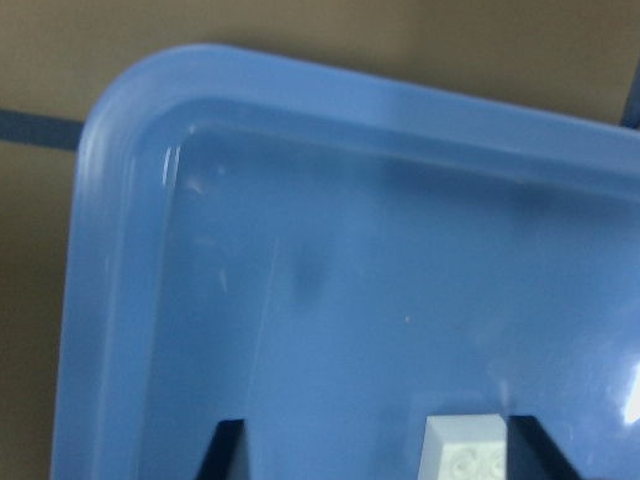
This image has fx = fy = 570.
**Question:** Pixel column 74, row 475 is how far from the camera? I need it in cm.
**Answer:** 18.3 cm

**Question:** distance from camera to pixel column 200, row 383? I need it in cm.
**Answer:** 21.3 cm

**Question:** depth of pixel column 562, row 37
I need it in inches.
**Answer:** 7.9 in

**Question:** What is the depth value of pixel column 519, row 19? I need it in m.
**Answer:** 0.196 m

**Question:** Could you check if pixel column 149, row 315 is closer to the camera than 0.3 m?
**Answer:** yes

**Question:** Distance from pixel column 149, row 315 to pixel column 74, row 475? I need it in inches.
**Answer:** 2.2 in

